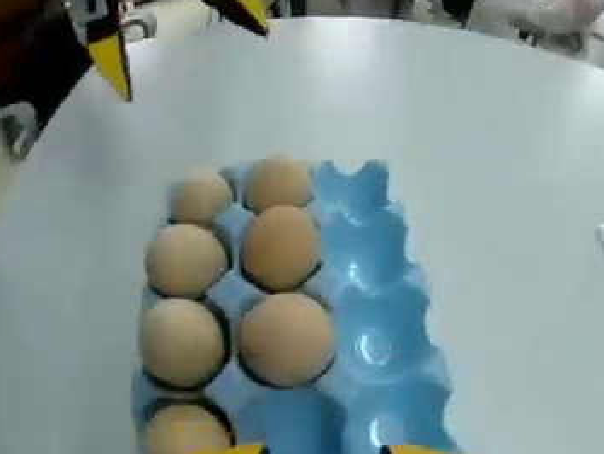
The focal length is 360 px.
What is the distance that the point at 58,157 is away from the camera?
0.307m

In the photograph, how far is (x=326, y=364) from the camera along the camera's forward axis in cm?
13.6

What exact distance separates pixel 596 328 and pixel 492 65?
393 mm

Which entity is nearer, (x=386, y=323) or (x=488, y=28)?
(x=386, y=323)

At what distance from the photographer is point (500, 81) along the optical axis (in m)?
0.391

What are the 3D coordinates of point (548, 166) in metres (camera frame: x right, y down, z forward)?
(0.232, -0.067, 0.282)

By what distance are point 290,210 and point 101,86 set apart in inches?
15.66

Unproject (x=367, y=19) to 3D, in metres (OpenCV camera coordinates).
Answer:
(0.099, -0.343, 0.510)

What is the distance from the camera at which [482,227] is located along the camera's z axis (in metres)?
0.233

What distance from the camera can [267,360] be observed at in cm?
13.3

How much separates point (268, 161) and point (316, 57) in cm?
26.6

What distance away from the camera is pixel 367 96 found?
34.1 cm

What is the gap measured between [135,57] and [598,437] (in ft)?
2.151

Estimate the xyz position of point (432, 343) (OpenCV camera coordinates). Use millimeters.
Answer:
(60, 53, 151)

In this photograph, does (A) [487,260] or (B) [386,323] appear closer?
(B) [386,323]

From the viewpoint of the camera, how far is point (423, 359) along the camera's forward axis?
147mm

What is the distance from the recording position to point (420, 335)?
157 millimetres

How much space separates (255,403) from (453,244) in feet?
0.531

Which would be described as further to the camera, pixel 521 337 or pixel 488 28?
pixel 488 28

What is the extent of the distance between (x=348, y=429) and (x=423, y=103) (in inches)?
12.34

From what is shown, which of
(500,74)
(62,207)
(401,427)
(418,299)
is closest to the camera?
(401,427)

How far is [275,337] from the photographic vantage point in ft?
0.439

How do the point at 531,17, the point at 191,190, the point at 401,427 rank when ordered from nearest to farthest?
the point at 401,427
the point at 191,190
the point at 531,17
